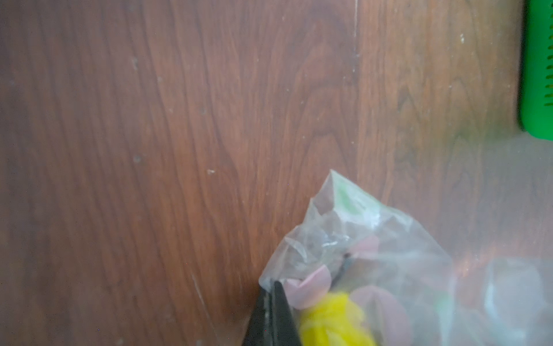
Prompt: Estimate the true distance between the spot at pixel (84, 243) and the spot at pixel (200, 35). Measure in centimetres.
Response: ~7.9 centimetres

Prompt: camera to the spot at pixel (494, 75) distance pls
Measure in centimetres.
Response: ~15.7 centimetres

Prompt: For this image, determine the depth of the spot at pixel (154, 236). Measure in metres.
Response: ~0.074 metres

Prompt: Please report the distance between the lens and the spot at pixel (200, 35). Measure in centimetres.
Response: ~7.2 centimetres

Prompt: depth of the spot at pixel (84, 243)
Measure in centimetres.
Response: ~6.5 centimetres

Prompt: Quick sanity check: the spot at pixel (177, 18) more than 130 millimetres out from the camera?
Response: no

